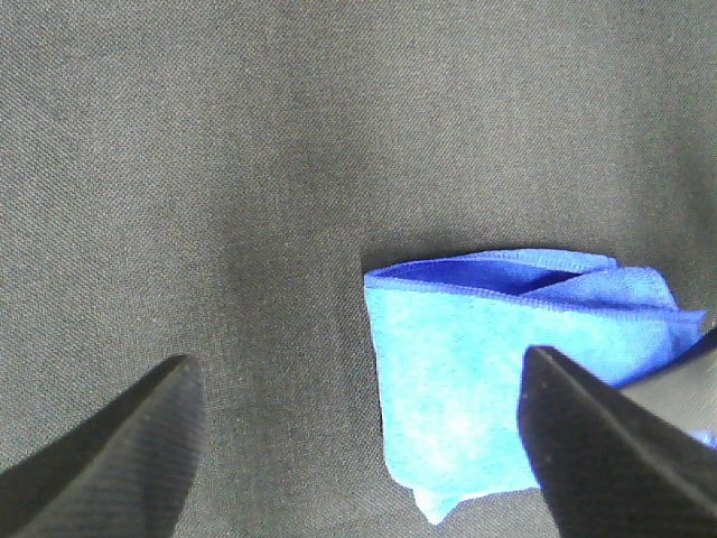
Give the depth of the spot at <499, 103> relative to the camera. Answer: 31 cm
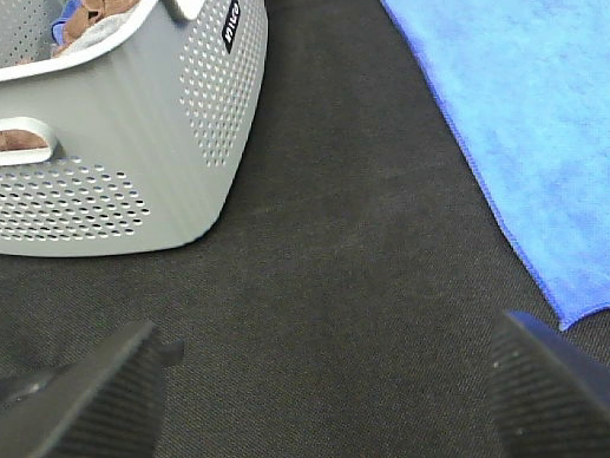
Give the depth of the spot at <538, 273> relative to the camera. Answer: 40 cm
